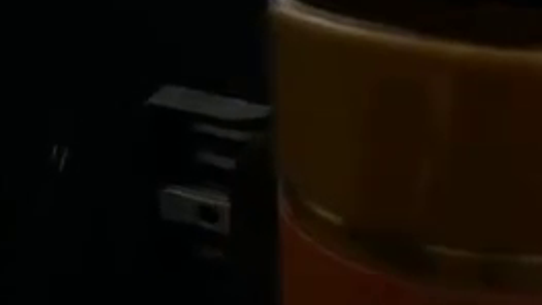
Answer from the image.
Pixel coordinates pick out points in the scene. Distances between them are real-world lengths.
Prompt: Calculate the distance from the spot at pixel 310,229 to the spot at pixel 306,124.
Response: 11 mm

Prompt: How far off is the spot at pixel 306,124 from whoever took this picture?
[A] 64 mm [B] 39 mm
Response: A

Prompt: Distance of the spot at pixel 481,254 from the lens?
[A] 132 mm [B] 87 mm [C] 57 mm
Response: C

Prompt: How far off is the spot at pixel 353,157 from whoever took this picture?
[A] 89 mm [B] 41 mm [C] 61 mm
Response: C

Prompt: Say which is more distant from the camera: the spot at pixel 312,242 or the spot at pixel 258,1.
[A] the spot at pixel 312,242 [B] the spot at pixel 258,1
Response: B

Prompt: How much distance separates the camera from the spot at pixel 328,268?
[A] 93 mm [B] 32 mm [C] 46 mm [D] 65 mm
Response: D

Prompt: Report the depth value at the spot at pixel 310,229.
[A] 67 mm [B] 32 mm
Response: A

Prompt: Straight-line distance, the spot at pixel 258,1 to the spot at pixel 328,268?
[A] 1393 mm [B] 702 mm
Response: A

